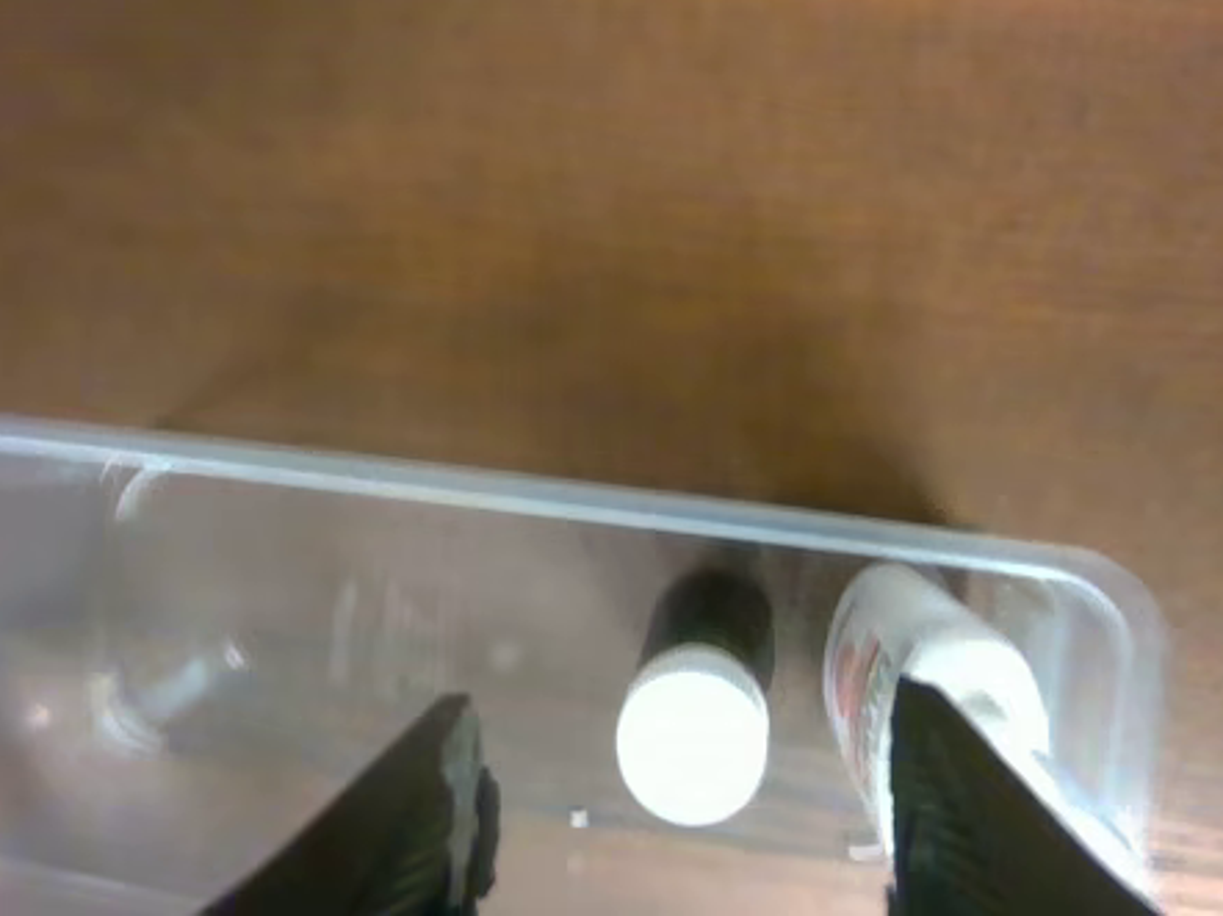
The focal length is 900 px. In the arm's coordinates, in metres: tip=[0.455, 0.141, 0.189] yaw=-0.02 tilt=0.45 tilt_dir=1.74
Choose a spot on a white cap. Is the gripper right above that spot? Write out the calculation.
White cap: pixel (695, 704)
Where the gripper would land: (705, 530)
Gap right in the image ≈ 0.001 m
Gap up in the image ≈ -0.021 m
Image right, in the arm's axes = (cos(yaw), sin(yaw)) = (cos(-0.02), sin(-0.02)) = (1.000, -0.020)
Image up, in the arm's axes = (-sin(yaw), cos(yaw)) = (0.020, 1.000)
Move = gap right · image right + gap up · image up = 0.001 · (1.000, -0.020) + (-0.021) · (0.020, 1.000) = (0.001, -0.021) m
Goal = tip + move = (0.455, 0.141) + (0.001, -0.021) = (0.456, 0.120) m
Length of the move = √(0.001² + (-0.021)²) = 0.021 m
Lined up (within 0.02 m)? 0.021 ≥ 0.02, so no
